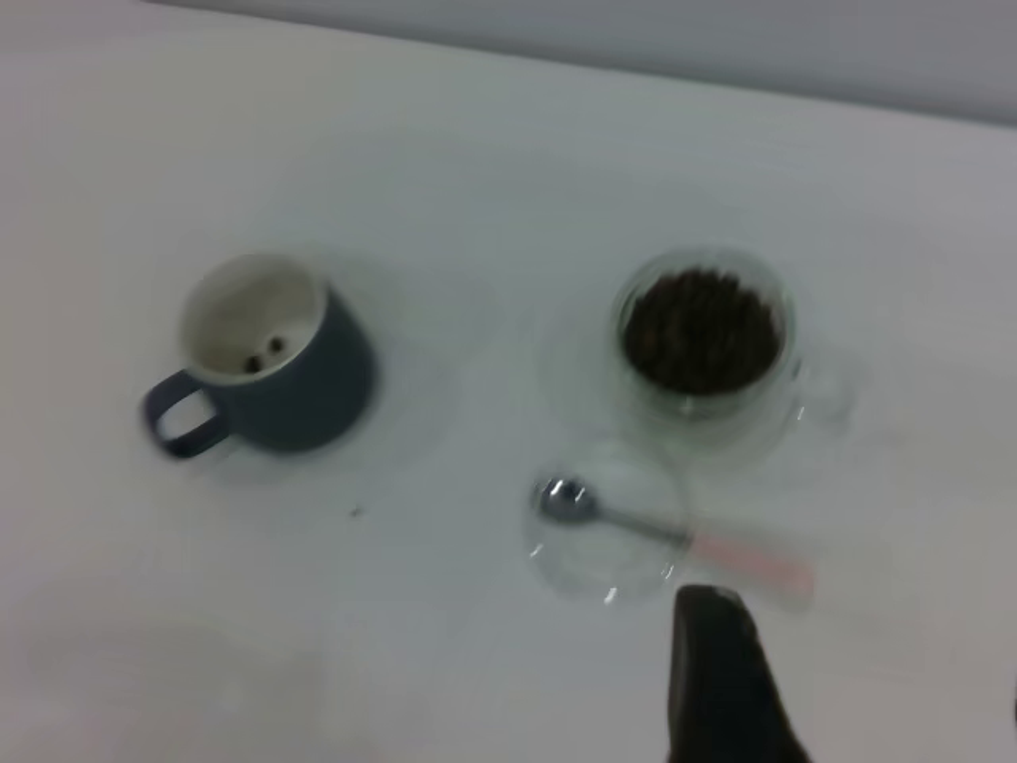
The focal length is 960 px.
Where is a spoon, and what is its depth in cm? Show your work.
Pixel: (566, 499)
Opposite edges: (536, 491), (812, 577)
Size in the image = √((812 - 536)² + (577 - 491)²) = 289 px
Actual size ≈ 14.5 cm
Depth = focal length × actual size / size in the image = 960 × 14.5 / 289 = 48.2 cm
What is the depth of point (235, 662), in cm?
50.2
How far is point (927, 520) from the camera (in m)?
0.482
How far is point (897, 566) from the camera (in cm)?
47.4
